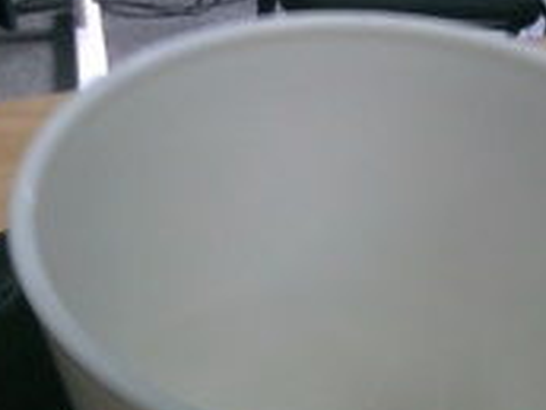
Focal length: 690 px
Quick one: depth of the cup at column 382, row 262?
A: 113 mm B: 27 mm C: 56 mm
A
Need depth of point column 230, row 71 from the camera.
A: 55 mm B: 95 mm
B
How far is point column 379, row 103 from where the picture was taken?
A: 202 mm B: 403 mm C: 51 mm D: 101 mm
D
